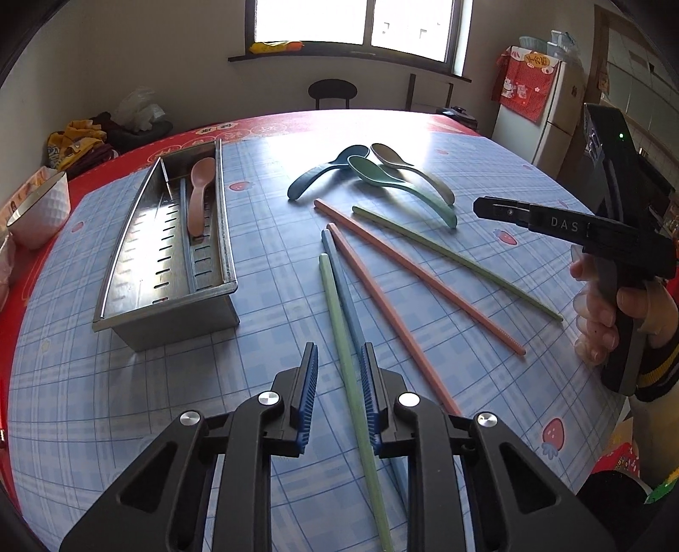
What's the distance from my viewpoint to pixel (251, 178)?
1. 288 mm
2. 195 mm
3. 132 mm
1
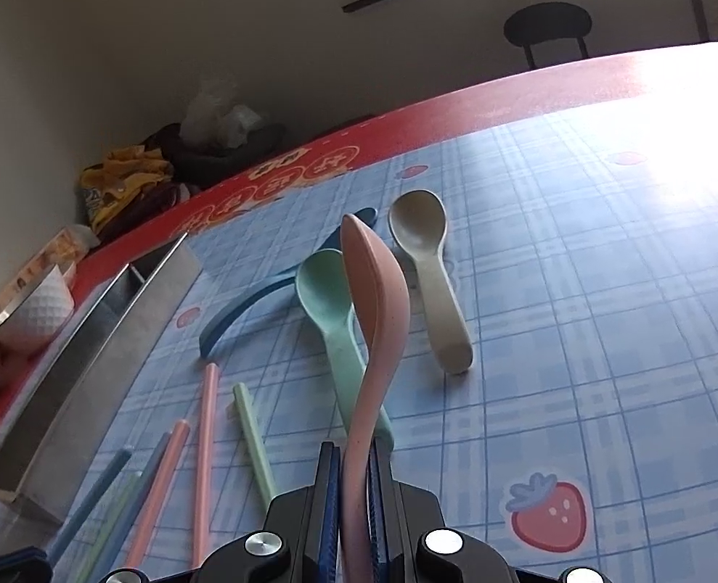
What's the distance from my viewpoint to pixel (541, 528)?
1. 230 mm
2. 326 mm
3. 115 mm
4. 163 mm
3
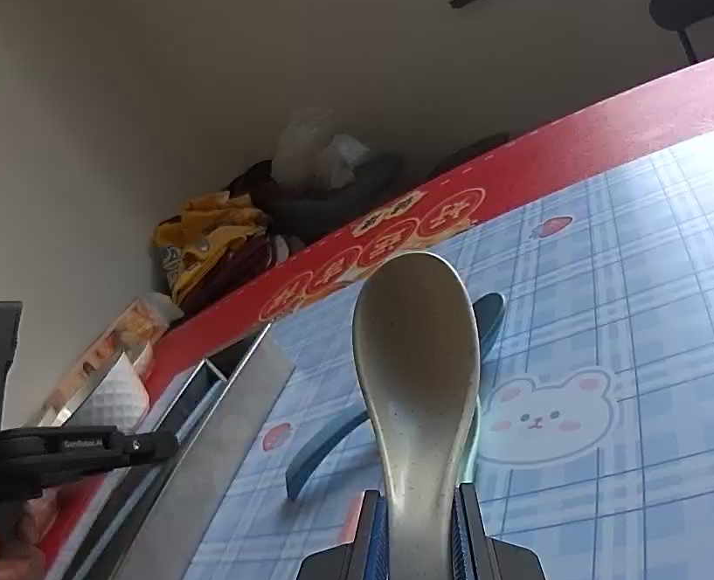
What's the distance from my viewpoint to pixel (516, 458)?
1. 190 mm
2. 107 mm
1
